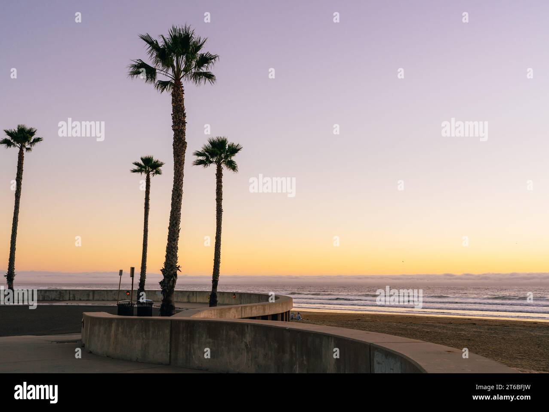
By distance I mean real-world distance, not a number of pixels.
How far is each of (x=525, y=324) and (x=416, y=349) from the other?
34.1 meters

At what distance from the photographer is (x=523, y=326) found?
3290cm

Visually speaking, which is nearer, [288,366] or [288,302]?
[288,366]

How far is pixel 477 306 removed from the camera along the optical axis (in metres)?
61.6

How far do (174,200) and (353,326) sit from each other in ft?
53.8

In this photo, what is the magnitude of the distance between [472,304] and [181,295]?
47235 millimetres

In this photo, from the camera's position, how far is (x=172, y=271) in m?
20.1

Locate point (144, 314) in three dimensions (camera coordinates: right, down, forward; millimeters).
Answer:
(-4749, 3952, 17025)

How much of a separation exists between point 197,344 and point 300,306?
52411 millimetres

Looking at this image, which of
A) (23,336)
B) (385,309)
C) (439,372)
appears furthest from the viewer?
(385,309)

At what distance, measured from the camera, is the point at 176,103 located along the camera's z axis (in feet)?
70.1

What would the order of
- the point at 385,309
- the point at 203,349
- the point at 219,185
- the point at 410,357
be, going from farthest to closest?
the point at 385,309, the point at 219,185, the point at 203,349, the point at 410,357

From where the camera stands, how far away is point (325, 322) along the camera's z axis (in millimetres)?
32002

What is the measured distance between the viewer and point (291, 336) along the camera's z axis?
8361 millimetres

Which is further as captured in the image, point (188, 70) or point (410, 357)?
point (188, 70)

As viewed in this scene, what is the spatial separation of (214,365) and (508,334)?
929 inches

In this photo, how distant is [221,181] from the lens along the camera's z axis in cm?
3364

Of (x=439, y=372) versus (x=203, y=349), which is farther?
(x=203, y=349)

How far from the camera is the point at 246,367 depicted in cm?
913

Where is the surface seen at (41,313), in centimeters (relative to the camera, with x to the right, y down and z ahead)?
(-1269, 582, 2525)

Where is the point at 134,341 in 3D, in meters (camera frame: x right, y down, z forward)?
(-3.32, 3.20, 10.98)

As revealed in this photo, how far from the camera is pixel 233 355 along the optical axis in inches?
373

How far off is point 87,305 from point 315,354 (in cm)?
2711
